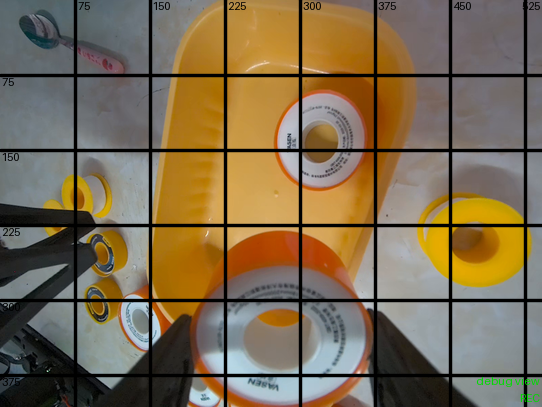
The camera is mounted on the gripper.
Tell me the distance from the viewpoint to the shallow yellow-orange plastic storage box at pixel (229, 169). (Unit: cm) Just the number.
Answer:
23.5
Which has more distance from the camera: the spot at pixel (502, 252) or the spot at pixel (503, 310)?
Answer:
spot at pixel (503, 310)
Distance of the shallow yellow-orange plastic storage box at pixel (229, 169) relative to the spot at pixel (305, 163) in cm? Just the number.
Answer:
8.6
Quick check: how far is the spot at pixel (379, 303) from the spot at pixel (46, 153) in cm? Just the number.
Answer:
48.3
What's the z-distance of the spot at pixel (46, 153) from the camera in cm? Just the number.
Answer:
35.4
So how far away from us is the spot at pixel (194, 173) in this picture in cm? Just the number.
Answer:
21.6
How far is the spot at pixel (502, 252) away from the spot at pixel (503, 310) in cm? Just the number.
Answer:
5.8
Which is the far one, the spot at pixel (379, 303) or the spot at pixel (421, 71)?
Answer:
spot at pixel (379, 303)
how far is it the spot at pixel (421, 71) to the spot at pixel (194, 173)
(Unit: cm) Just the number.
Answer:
20.3
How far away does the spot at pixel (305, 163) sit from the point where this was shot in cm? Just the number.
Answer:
18.5
